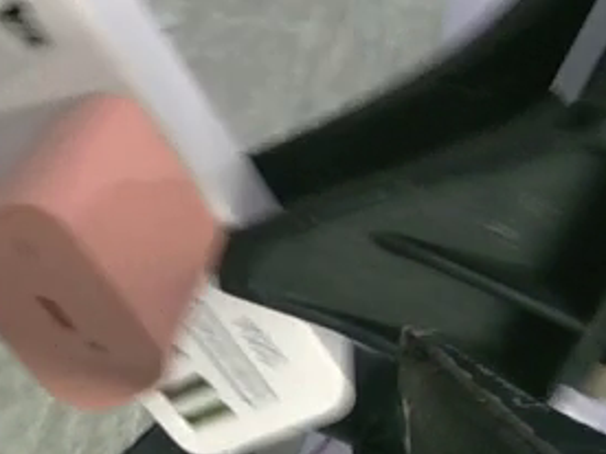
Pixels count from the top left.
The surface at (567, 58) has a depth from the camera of 21.6 cm.
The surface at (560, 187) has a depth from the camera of 18.0 cm.
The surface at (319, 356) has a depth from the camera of 20.1 cm.
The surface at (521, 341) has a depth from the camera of 19.5 cm.
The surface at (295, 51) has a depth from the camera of 48.3 cm.
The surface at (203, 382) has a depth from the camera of 20.4 cm.
